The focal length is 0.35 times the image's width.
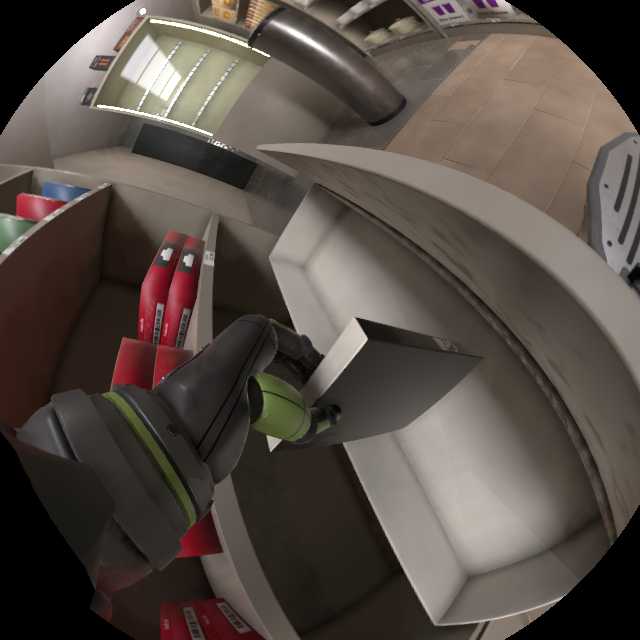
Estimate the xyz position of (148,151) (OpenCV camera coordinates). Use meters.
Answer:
(-2.714, -2.667, 2.033)

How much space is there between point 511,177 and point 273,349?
0.719m

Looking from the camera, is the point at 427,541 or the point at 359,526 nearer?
the point at 427,541

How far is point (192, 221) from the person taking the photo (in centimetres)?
59.1

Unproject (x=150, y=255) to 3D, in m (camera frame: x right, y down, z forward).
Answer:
(-0.590, -0.225, 0.596)

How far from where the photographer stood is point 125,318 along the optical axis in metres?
0.535

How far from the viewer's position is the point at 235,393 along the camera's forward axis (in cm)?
7.9

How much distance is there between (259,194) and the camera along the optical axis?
2.179 metres

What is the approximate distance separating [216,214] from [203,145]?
3365 mm

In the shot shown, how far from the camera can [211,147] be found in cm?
248.7

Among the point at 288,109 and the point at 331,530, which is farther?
the point at 288,109

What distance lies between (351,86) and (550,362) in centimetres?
119.8

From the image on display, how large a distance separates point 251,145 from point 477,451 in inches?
71.91

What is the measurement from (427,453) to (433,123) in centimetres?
110.7

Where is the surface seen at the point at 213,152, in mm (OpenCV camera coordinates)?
(-1703, -2678, 2561)

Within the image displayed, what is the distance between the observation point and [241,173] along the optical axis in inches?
118.37

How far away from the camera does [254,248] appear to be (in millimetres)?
751

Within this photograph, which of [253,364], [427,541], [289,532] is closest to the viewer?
[253,364]

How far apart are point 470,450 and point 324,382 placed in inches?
14.20

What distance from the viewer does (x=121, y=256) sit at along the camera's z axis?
53.9 centimetres

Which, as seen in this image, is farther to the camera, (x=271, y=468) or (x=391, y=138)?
(x=391, y=138)

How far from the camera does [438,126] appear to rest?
1.785 feet

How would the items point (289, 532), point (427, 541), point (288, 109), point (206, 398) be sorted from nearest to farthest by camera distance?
point (206, 398)
point (427, 541)
point (289, 532)
point (288, 109)
